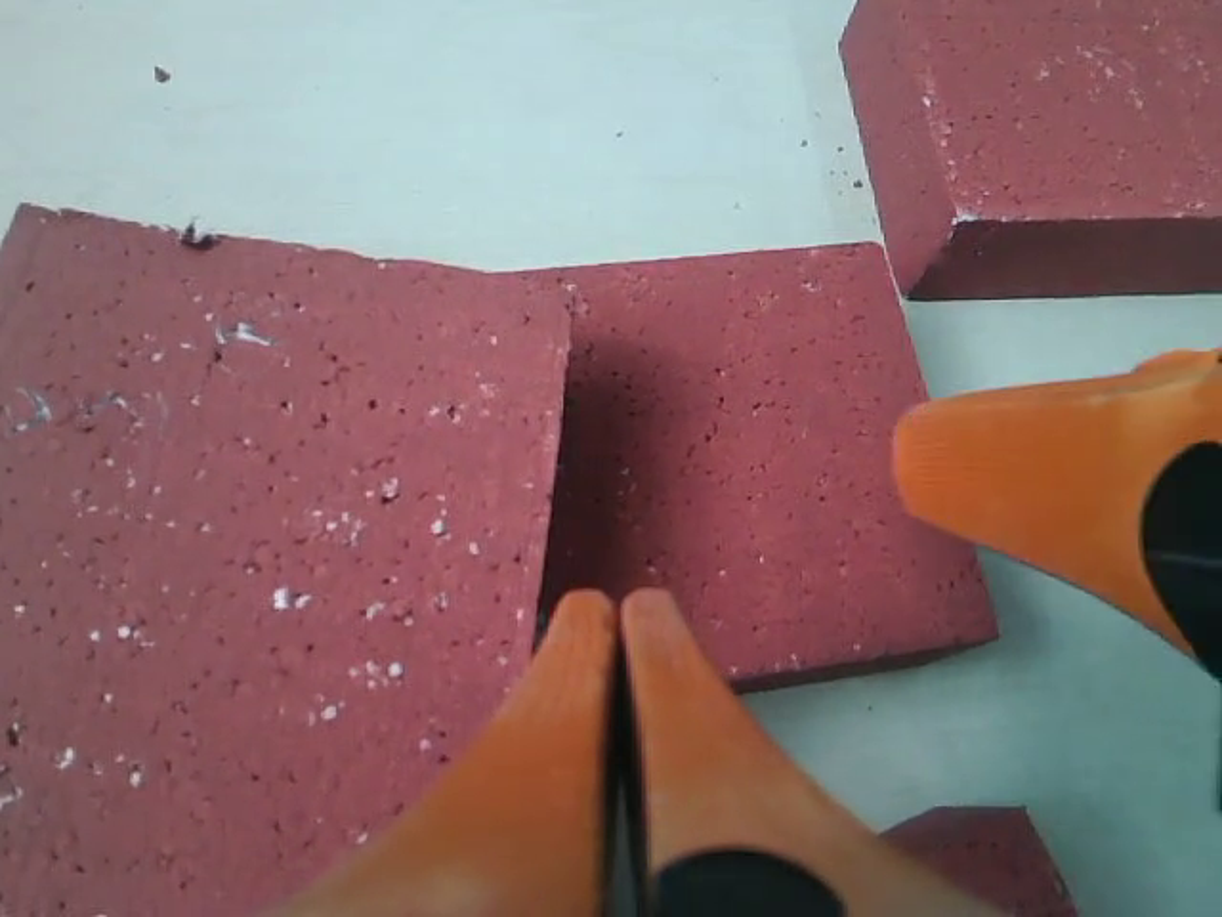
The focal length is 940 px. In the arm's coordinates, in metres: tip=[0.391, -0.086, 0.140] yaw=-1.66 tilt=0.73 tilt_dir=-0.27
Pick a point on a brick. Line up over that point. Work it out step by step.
Brick: pixel (1041, 134)
Spot straight below the gripper: (523, 722)
Offset right in the picture: about 0.158 m
Offset up in the picture: about 0.183 m
Picture right, in the arm's axes = (cos(yaw), sin(yaw)) = (cos(-1.66), sin(-1.66)) = (-0.089, -0.996)
Picture up, in the arm's axes = (-sin(yaw), cos(yaw)) = (0.996, -0.089)
Move = offset right * picture right + offset up * picture up = 0.158 * (-0.089, -0.996) + 0.183 * (0.996, -0.089) = (0.168, -0.174) m
Target = tip + move = (0.391, -0.086) + (0.168, -0.174) = (0.559, -0.260) m
Length of the move = sqrt(0.168^2 + (-0.174)^2) = 0.242 m
Already lined up (within 0.02 m)? 0.242 >= 0.02, so no
